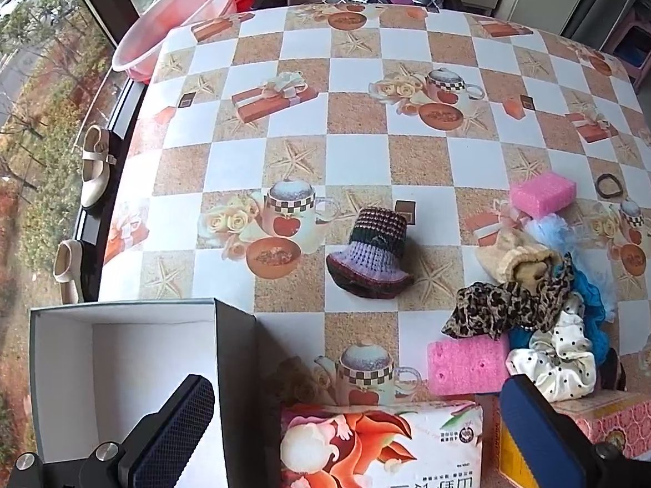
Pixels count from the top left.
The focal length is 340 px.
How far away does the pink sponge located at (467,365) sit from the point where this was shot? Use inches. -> Depth: 10.8 in.
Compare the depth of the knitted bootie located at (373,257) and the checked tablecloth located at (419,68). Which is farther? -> The checked tablecloth, it's more distant.
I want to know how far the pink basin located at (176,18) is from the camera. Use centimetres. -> I'd say 68.2 cm.
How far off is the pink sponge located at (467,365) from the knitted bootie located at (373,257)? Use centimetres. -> They're about 12.3 cm apart.
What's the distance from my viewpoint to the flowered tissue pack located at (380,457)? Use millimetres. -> 220 mm, roughly.
